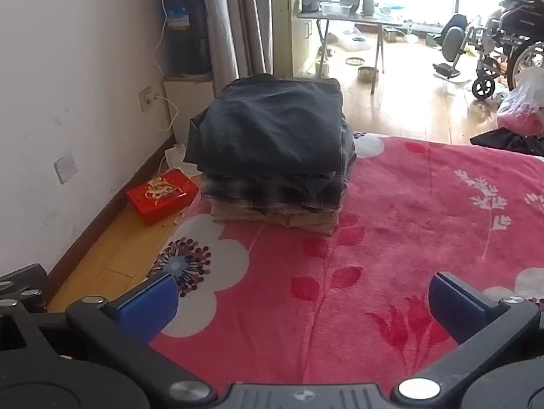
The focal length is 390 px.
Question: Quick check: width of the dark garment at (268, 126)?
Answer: 25.1cm

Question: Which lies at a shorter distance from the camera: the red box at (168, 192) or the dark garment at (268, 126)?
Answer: the dark garment

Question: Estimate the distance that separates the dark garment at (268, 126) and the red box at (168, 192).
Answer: 98.3cm

